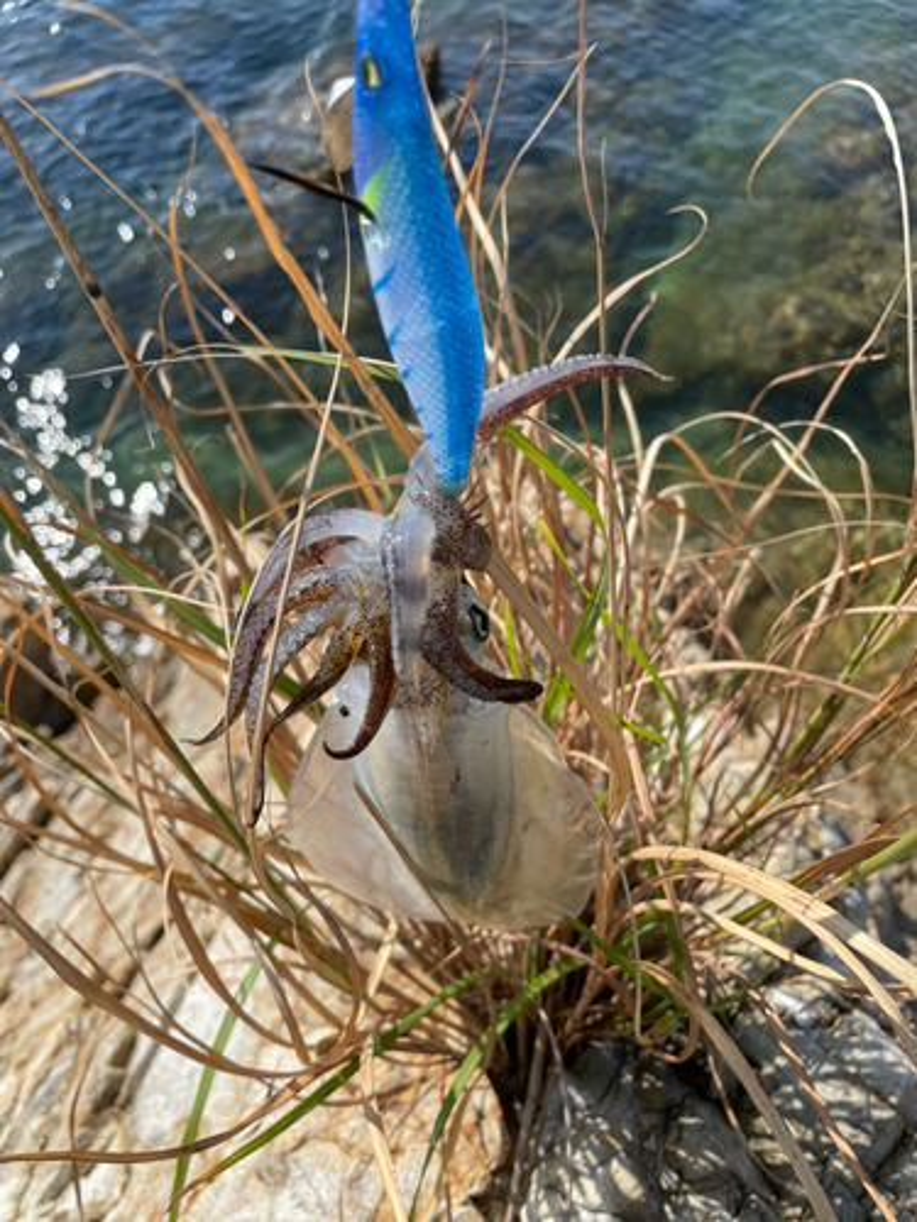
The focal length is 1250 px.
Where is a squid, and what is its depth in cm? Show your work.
Pixel: (390, 597)
Opposite edges: (257, 812), (585, 358)
Size in pixels = sqrt((585 - 257)^2 + (812 - 358)^2) = 560 px
True size ≈ 14.4 cm
Depth = focal length * true size / size in pixels = 1250 * 14.4 / 560 = 32.1 cm
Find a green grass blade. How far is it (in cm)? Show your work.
Pixel: (350, 1069)
Opposite edges: (201, 1179), (500, 964)
Size in pixels = sqrt((500 - 201)^2 + (1179 - 964)^2) = 368 px
True size ≈ 13.1 cm
Depth = focal length * true size / size in pixels = 1250 * 13.1 / 368 = 44.5 cm
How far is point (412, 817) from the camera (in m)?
0.389
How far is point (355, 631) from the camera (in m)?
0.323
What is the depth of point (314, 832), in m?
0.433
